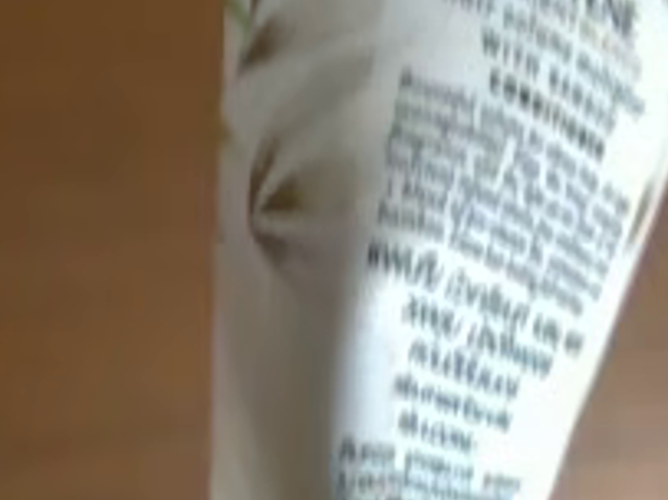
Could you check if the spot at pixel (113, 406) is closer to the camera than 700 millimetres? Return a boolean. True
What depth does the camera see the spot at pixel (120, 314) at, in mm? 337 millimetres
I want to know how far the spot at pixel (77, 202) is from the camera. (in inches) 13.0 inches
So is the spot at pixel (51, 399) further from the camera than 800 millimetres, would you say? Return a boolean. False
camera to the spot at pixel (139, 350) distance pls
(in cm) 33.9 centimetres
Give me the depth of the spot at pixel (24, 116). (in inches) 12.8 inches
